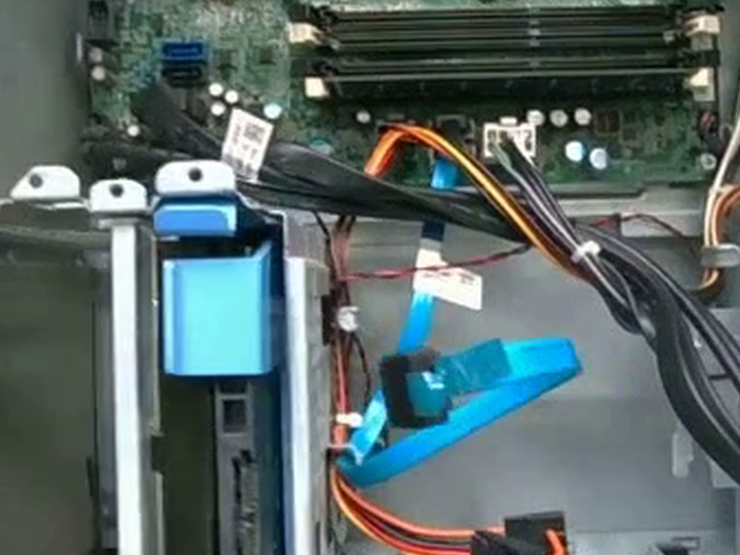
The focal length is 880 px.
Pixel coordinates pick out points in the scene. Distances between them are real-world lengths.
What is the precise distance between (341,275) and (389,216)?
0.025 metres

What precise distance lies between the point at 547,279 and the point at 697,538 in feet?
0.396

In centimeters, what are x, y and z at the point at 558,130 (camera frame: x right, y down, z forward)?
(7.2, -5.6, 32.9)

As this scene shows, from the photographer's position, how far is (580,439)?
13.68 inches

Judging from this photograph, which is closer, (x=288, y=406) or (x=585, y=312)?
(x=288, y=406)

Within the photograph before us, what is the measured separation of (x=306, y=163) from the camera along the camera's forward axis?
0.269 m

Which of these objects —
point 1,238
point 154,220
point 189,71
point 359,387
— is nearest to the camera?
point 154,220

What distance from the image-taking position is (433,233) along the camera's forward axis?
0.293 m

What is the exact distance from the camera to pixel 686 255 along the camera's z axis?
1.100 feet

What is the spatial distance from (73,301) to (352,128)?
0.124m

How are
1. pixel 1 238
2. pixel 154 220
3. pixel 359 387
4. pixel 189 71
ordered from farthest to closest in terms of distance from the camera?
pixel 189 71
pixel 359 387
pixel 1 238
pixel 154 220

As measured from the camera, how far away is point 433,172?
318 millimetres

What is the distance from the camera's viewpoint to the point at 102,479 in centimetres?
35.1

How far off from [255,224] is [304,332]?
28 mm

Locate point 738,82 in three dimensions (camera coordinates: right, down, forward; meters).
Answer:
(0.145, -0.077, 0.332)

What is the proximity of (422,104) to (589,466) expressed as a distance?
159 mm

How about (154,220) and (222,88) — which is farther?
(222,88)

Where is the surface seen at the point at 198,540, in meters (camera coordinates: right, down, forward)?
(-0.039, 0.060, 0.202)

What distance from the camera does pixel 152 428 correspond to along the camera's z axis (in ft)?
0.667

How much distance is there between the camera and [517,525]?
0.210 meters

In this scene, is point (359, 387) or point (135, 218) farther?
point (359, 387)

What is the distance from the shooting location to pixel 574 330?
1.143 ft

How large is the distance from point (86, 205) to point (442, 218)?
0.118 meters
